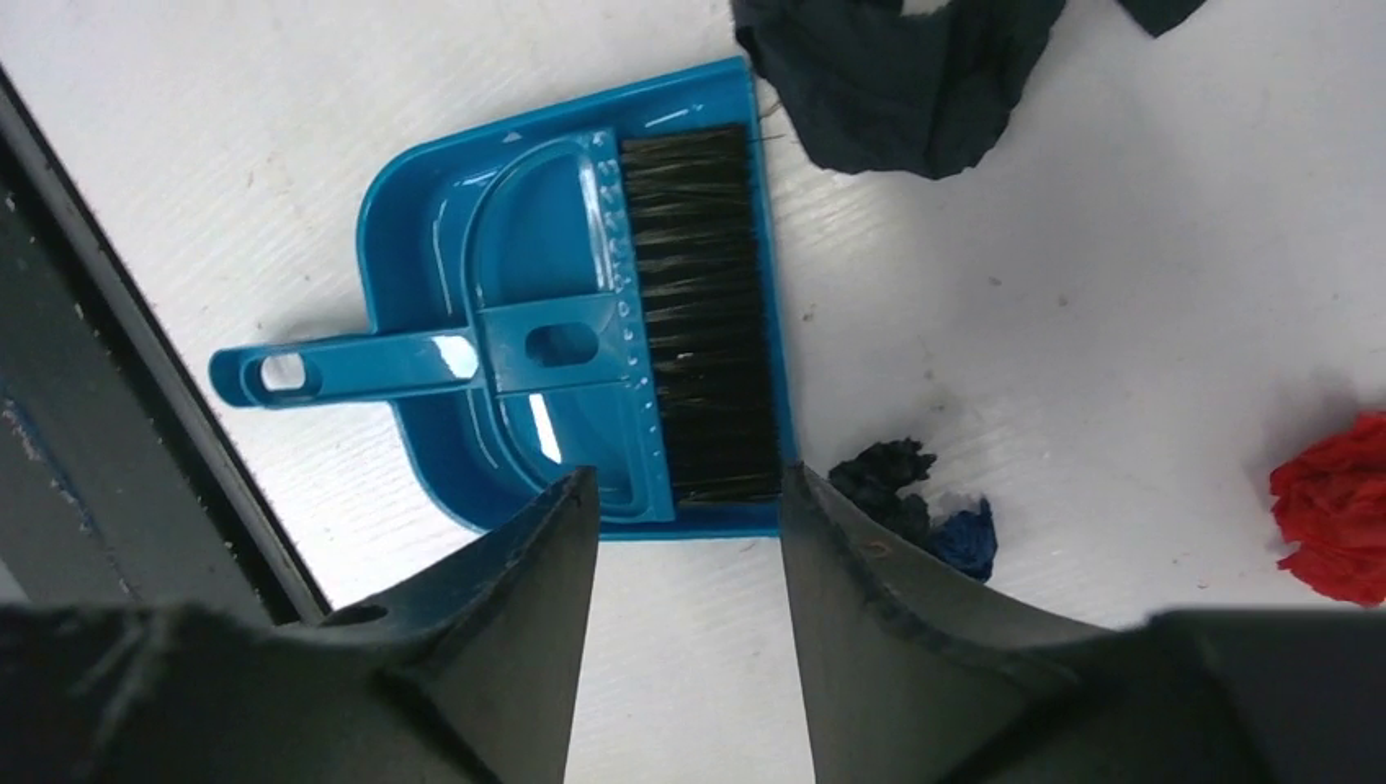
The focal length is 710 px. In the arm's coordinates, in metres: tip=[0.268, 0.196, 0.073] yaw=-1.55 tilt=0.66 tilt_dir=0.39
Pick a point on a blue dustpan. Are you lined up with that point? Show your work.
Blue dustpan: at (502, 355)
Going straight down, the gripper lands at: (728, 413)
Offset right in the picture ≈ -0.064 m
Offset up in the picture ≈ 0.013 m
Picture right, in the arm's axes = (cos(yaw), sin(yaw)) = (cos(-1.55), sin(-1.55)) = (0.021, -1.000)
Picture up, in the arm's axes = (-sin(yaw), cos(yaw)) = (1.000, 0.021)
Move = offset right × picture right + offset up × picture up = -0.064 × (0.021, -1.000) + 0.013 × (1.000, 0.021) = (0.012, 0.064) m
Target = tip + move = (0.268, 0.196) + (0.012, 0.064) = (0.280, 0.260) m
Length of the move = √(0.012² + 0.064²) = 0.065 m
Lined up (within 0.02 m)? 0.065 ≥ 0.02, so no
